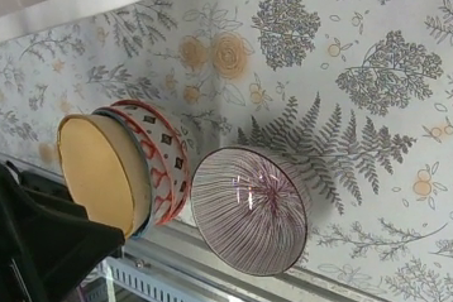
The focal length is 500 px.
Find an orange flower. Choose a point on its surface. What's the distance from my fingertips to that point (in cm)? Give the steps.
Where the fingertips would meet: at (218, 280), depth ≈ 14.9 cm
Orange flower: at (229, 54), depth ≈ 42.7 cm
Forward = object depth - fingertip depth = 42.7 - 14.9 = 27.8 cm
Right of the fingertips ≈ 0.8 cm
Down from the fingertips ≈ -16.0 cm
Straight-line distance = √(forward² + right² + down²) = √(27.8² + 0.8² + (-16.0)²) = 32.1 cm
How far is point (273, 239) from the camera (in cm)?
44.6
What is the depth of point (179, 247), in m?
0.56
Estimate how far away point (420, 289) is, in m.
0.40
